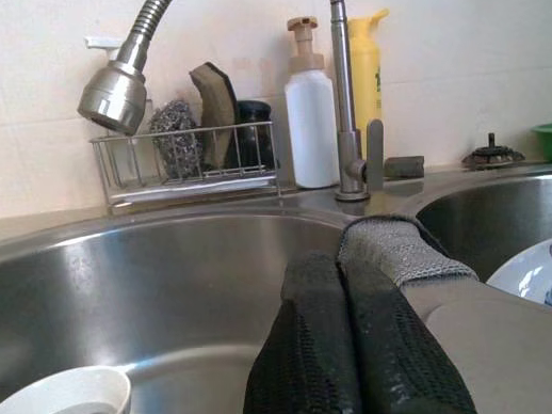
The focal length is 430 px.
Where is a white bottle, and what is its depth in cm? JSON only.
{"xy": [310, 105], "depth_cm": 49.6}
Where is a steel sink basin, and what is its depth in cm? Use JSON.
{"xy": [168, 298], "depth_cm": 47.8}
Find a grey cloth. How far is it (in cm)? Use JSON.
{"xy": [388, 243], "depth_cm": 31.7}
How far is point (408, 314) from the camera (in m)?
0.070
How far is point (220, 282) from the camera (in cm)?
48.1
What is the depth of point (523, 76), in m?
0.581
